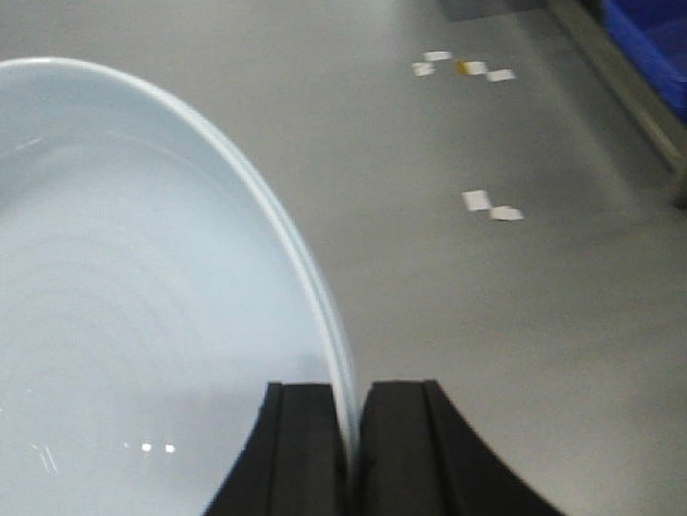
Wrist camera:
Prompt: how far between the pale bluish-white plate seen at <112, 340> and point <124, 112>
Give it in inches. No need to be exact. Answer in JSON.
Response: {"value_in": 3}

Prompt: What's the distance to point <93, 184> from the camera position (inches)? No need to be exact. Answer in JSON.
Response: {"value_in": 8}

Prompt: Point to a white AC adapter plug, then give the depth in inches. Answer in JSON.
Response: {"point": null, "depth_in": null}

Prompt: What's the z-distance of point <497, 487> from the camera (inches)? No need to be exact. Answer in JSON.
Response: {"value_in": 3}

